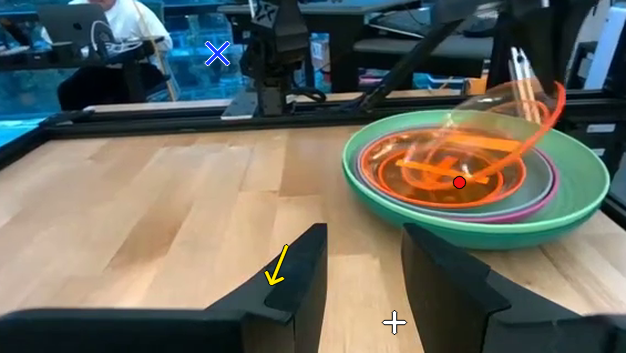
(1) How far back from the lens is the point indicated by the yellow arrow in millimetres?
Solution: 68
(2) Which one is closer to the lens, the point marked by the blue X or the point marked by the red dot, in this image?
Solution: point marked by the red dot
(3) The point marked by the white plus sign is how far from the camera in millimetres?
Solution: 248
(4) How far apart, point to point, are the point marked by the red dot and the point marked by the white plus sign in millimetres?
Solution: 150
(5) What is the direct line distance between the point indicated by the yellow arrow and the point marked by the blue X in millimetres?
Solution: 3381
